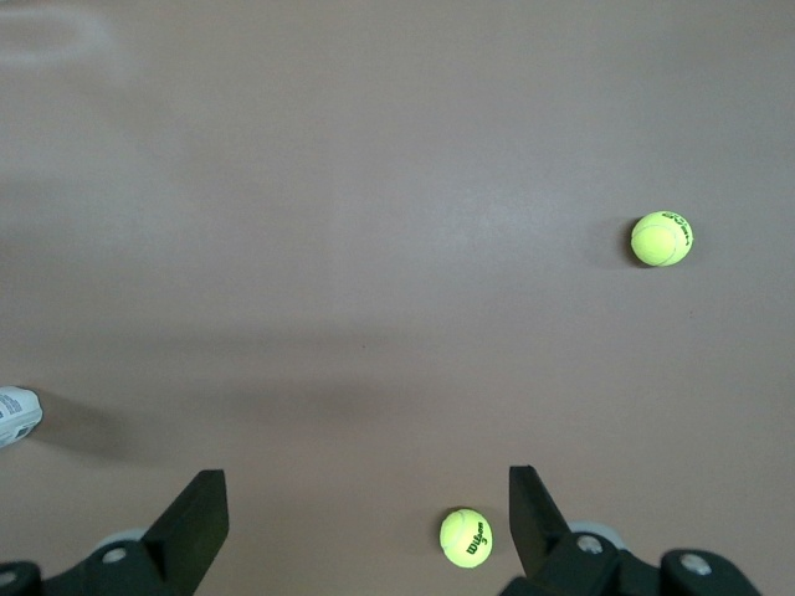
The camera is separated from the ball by 60cm.
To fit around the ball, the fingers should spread 7cm.
